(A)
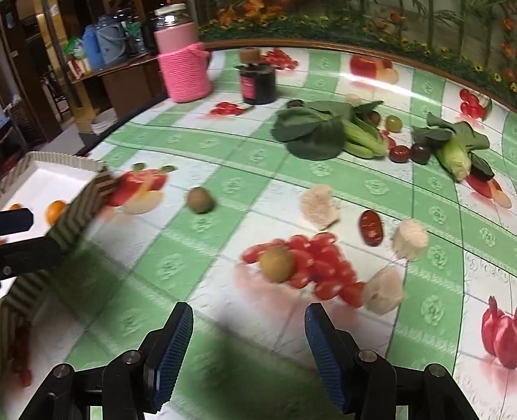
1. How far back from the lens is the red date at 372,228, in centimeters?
17.3 cm.
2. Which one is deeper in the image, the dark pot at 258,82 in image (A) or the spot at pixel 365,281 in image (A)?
The dark pot at 258,82 in image (A).
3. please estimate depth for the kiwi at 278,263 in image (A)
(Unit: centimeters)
15.4 cm.
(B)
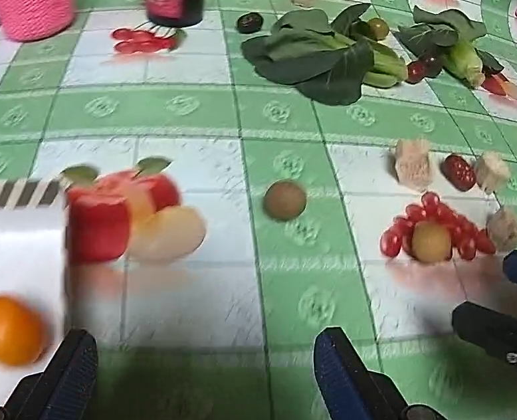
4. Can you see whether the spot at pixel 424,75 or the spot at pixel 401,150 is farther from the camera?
The spot at pixel 424,75.
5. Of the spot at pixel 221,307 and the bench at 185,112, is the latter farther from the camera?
Yes.
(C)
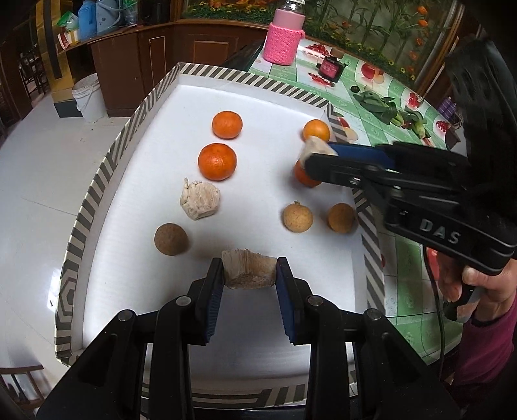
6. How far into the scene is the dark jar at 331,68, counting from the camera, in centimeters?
36.0 cm.
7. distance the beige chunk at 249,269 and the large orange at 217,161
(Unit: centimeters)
8.9 cm.
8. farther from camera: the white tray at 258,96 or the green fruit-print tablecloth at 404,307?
The white tray.
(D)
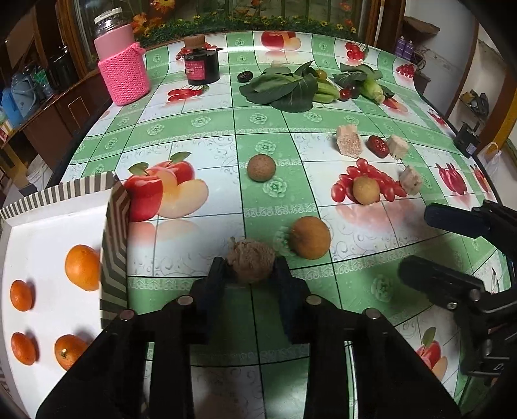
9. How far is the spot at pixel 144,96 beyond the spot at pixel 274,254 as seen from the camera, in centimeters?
15.1 cm.
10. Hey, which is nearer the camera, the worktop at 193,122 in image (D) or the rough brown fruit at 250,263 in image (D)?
The rough brown fruit.
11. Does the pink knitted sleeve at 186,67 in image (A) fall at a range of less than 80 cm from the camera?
Yes.
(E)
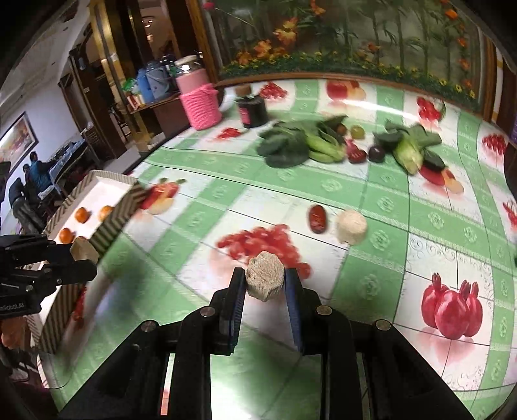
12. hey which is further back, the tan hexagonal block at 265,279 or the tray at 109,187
The tray.
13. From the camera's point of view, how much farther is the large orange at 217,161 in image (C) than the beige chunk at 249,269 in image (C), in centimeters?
5.0 cm.
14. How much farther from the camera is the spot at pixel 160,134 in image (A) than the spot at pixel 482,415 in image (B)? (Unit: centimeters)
15.7 cm.
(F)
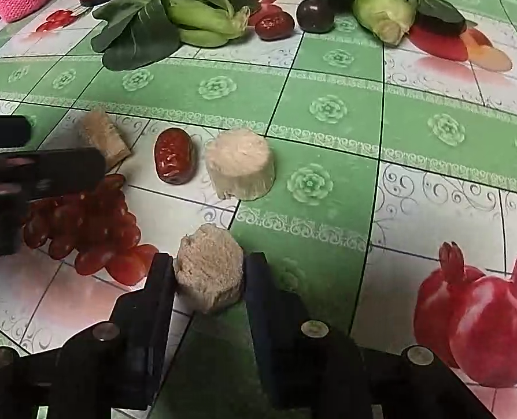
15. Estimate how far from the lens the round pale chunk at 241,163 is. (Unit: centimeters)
14.5 cm.
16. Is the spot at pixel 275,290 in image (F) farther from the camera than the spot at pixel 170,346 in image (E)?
Yes.
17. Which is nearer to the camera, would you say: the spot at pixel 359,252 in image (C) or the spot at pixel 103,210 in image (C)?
The spot at pixel 103,210 in image (C).
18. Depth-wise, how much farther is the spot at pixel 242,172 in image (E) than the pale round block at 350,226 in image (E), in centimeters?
11.0 cm.
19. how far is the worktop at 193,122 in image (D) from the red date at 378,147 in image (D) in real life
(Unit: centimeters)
21.2 cm.
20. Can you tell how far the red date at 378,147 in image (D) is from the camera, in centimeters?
17.6 cm.
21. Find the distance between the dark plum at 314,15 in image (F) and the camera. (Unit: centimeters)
21.9 cm.
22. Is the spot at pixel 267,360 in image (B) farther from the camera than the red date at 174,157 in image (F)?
Yes.
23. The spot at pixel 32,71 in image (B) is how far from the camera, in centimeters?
29.2 cm.
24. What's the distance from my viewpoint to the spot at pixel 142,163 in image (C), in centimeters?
15.9 cm.
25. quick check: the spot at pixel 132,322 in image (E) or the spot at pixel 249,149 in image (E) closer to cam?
The spot at pixel 132,322 in image (E).
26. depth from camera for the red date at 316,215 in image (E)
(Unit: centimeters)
17.7 cm.
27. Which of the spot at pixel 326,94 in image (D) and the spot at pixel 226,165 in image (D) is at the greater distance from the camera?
The spot at pixel 326,94 in image (D).
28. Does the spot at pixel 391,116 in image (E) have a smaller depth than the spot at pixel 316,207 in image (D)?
No.
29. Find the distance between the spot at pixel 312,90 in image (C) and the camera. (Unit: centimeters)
32.8 cm.
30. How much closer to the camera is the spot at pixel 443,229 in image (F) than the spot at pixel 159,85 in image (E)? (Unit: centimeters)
94.9 cm.
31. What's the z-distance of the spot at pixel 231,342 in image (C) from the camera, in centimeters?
11.5 cm.
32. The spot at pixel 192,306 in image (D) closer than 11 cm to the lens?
Yes.
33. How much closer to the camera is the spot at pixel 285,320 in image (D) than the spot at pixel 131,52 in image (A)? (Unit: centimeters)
111.4 cm.
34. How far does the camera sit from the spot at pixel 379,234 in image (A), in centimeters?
17.1 cm.
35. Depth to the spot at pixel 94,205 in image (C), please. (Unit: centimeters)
10.8 cm.
